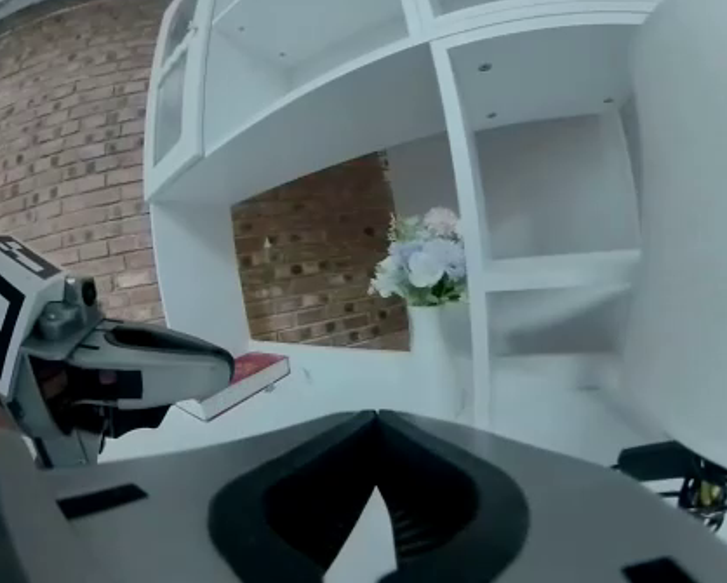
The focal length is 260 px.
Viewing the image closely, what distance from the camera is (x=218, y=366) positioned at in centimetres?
15.3

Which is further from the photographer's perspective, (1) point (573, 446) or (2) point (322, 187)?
(2) point (322, 187)

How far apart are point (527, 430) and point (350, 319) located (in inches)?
30.84

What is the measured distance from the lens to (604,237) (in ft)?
1.11

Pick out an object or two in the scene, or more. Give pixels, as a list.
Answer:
- cord (672, 460)

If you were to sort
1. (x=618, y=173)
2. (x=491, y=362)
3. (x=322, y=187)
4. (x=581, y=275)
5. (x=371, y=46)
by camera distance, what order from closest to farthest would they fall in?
1. (x=581, y=275)
2. (x=491, y=362)
3. (x=618, y=173)
4. (x=371, y=46)
5. (x=322, y=187)

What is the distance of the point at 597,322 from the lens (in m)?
0.41

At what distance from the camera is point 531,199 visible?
17.64 inches

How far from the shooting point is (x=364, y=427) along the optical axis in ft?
0.32

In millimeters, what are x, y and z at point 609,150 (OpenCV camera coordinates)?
(389, -226, 287)

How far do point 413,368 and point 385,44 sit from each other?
66.1 centimetres

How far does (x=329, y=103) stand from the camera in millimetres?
310

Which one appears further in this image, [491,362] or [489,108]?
[489,108]

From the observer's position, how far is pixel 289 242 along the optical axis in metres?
0.93

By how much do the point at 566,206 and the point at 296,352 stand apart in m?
0.69

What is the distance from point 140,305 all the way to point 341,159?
803 mm

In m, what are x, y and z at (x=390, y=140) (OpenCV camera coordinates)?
(0.048, -0.283, 0.449)

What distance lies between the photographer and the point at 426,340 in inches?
15.52
